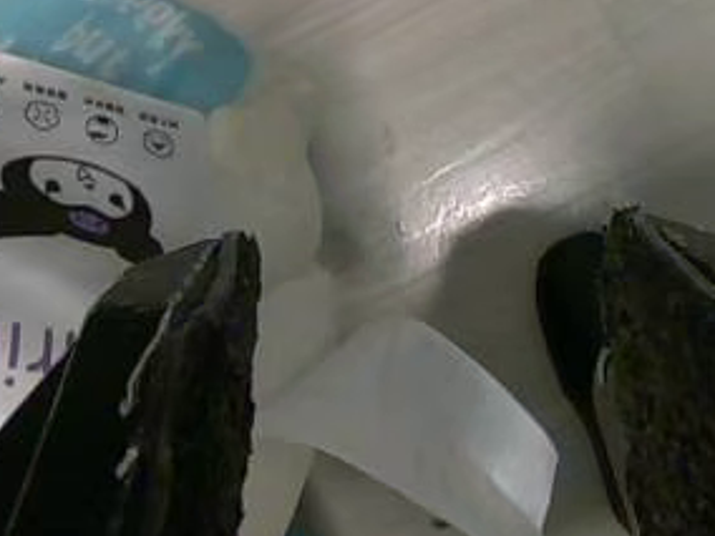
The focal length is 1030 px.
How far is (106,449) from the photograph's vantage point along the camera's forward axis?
70 mm

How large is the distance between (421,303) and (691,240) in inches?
23.01

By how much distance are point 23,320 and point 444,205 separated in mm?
526

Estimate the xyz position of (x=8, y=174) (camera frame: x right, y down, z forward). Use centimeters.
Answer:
(-6.3, -1.7, 18.3)

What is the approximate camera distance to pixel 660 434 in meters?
0.092

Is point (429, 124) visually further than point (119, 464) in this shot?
Yes

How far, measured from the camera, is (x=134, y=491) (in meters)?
0.067

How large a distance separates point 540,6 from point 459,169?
118mm

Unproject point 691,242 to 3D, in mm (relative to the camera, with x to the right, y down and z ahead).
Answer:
(30, -2, 94)

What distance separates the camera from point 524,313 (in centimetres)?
67.3

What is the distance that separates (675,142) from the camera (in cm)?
65.7

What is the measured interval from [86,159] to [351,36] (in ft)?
1.605

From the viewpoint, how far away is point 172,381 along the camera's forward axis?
0.248 ft

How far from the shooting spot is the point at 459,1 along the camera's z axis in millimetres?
658

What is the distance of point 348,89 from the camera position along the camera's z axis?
670mm

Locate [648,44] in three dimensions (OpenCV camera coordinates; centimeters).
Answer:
(18.7, -14.4, 65.3)

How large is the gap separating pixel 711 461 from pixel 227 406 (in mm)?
38

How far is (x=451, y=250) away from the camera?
0.674 m

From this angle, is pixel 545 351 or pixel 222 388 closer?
pixel 222 388
